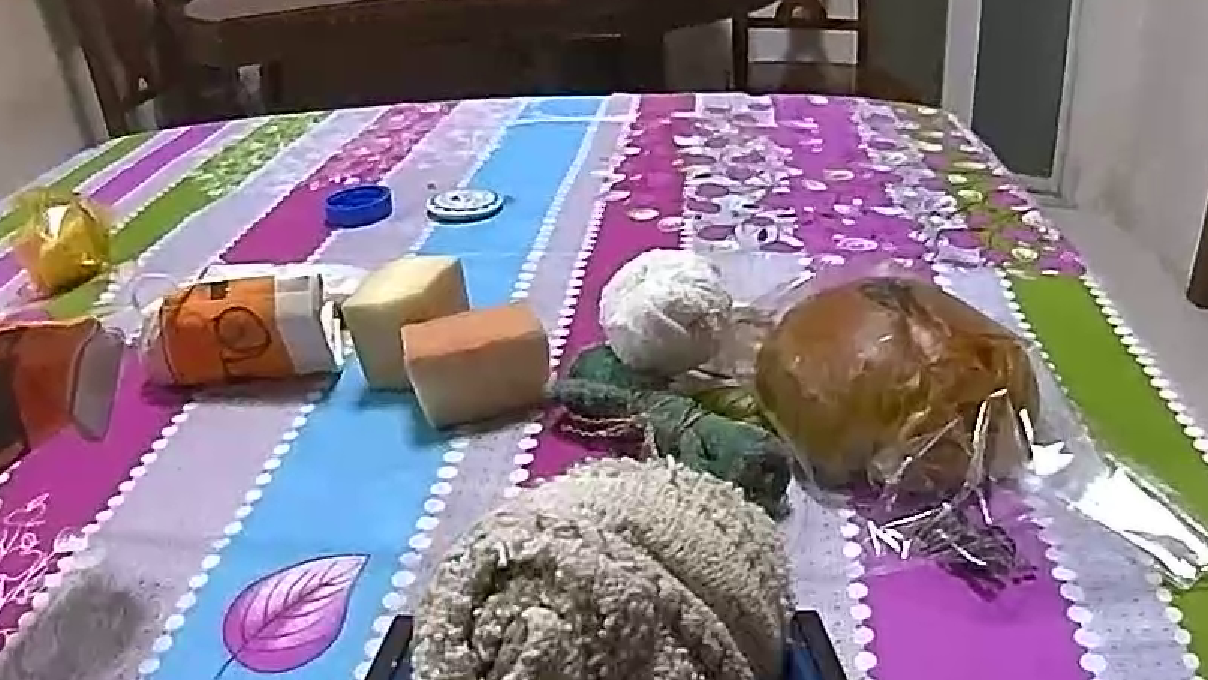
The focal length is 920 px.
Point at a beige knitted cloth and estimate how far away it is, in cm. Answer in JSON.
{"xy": [602, 626], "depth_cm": 9.7}
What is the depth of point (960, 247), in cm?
44.7
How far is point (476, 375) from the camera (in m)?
0.318
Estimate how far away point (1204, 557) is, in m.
0.241
